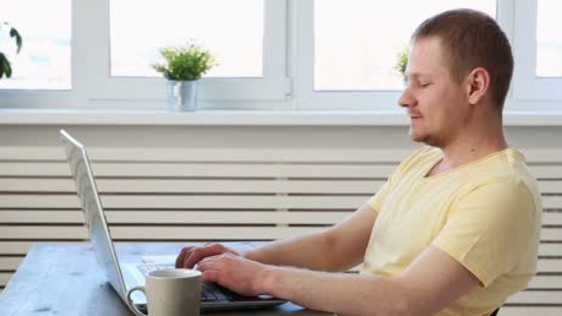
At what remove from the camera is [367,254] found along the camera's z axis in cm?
202

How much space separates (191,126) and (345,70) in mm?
540

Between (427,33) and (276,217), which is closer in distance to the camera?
(427,33)

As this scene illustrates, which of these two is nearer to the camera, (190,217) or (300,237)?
(300,237)

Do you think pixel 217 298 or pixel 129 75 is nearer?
pixel 217 298

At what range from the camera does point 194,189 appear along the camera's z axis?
3.25 m

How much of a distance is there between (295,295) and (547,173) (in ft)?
6.11

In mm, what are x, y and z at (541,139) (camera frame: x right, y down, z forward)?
(831, -60, 3434)

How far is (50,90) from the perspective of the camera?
342 cm

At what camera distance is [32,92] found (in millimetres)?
3413

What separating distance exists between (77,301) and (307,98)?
1.87m

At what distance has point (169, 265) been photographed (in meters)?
1.92

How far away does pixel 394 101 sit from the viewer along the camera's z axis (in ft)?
11.4

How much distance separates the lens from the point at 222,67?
11.3 ft

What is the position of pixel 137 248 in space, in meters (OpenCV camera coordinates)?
(-0.28, 0.18, 2.11)

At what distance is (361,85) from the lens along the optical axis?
137 inches

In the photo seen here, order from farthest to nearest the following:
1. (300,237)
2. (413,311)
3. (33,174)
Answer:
(33,174)
(300,237)
(413,311)

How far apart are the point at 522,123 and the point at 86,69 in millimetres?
1372

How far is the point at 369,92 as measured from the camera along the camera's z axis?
3.46 metres

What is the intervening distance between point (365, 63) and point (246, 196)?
61cm

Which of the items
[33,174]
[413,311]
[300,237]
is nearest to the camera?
[413,311]

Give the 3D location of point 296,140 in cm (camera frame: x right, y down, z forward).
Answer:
(5, -6, 338)

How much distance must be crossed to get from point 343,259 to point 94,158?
129cm
